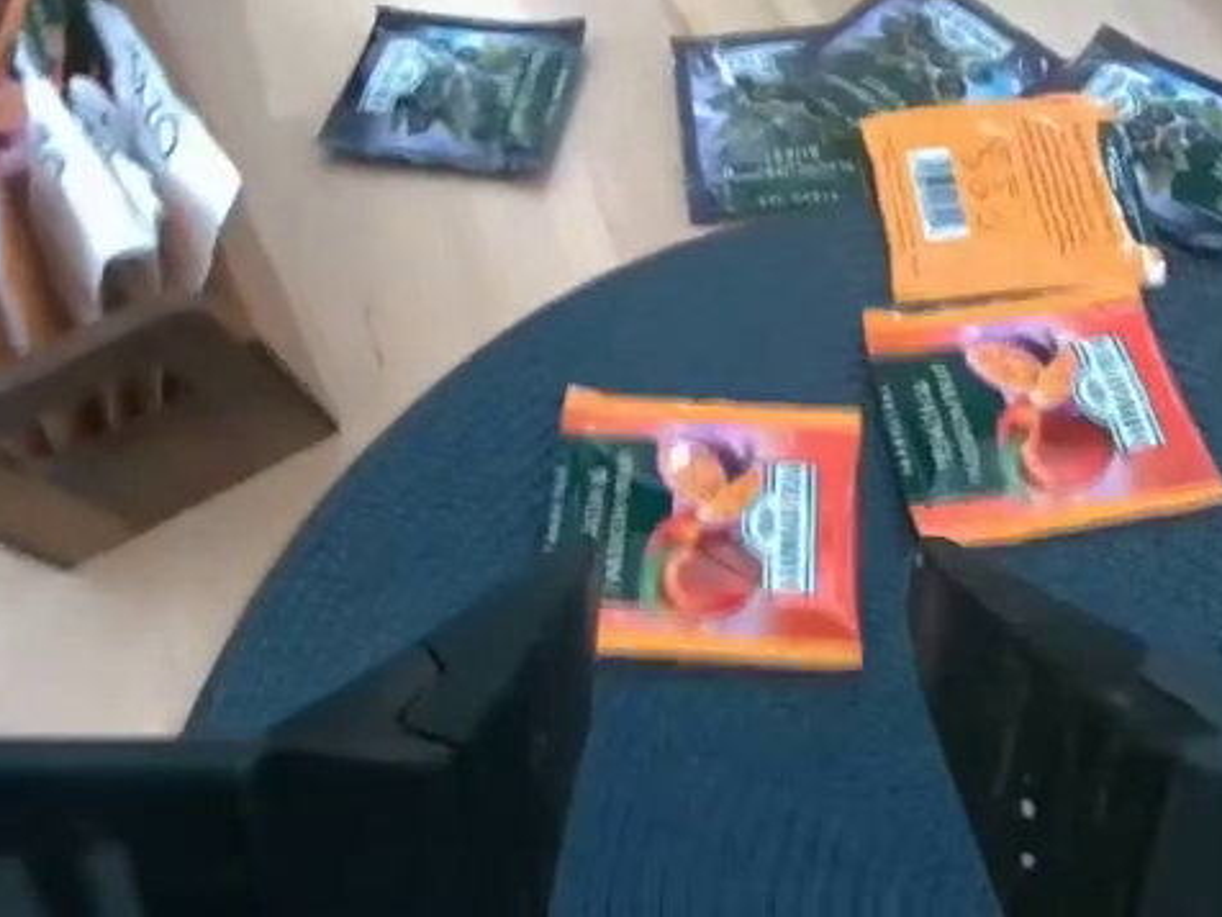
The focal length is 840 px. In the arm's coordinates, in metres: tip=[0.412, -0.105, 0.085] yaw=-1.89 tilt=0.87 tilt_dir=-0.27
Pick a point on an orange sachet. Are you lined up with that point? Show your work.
Orange sachet: at (704, 484)
Going straight down, the gripper lands at: (746, 723)
Error right in the picture ≈ -0.009 m
Error up in the picture ≈ 0.055 m
Picture right, in the arm's axes = (cos(yaw), sin(yaw)) = (cos(-1.89), sin(-1.89)) = (-0.314, -0.949)
Picture up, in the arm's axes = (-sin(yaw), cos(yaw)) = (0.949, -0.314)
Move = error right × picture right + error up × picture up = -0.009 × (-0.314, -0.949) + 0.055 × (0.949, -0.314) = (0.055, -0.009) m
Goal = tip + move = (0.412, -0.105) + (0.055, -0.009) = (0.467, -0.114) m
Length of the move = √(0.055² + (-0.009)²) = 0.056 m
Lined up (within 0.02 m)? 0.056 ≥ 0.02, so no
